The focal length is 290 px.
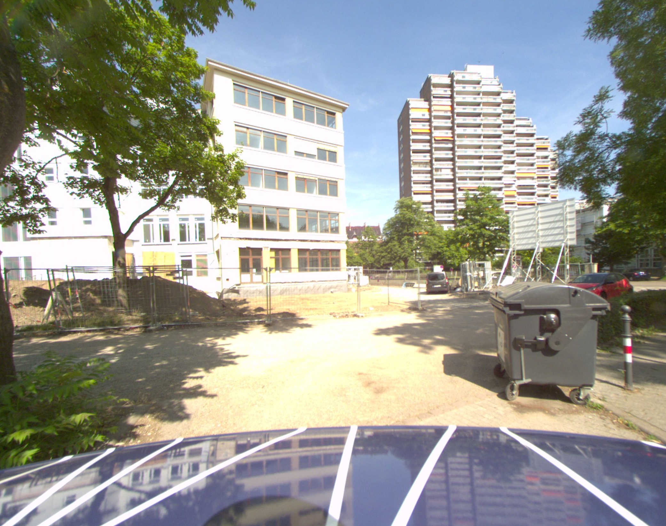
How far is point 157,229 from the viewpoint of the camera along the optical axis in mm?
33399

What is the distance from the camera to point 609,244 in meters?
33.6

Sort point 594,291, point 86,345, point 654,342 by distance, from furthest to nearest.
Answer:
point 594,291 > point 86,345 > point 654,342

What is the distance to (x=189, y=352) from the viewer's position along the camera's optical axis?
728 cm

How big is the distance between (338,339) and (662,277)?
139 ft

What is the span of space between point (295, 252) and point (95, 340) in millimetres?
22329

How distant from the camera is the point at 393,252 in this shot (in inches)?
1615

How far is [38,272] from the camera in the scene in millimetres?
29987

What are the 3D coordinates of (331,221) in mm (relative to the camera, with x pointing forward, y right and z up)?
(36506, 9, 5113)

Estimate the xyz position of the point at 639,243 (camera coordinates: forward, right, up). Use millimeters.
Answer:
(33293, 37981, 2406)

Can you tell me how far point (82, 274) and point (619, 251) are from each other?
170ft

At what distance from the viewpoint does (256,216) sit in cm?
3523

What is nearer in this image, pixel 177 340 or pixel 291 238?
pixel 177 340

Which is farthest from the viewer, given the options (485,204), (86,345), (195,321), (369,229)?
(369,229)

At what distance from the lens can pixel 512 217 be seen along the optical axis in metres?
24.2

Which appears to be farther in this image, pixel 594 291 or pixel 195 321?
pixel 594 291

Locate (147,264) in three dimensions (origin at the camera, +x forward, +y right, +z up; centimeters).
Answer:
(3331, -1991, -23)

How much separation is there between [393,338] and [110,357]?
22.4ft

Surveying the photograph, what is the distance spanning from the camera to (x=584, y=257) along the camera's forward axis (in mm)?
48066

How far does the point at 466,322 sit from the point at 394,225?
3353cm

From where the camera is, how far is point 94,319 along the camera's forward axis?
35.4 ft

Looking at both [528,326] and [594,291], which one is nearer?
[528,326]

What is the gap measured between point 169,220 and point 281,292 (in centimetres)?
1477
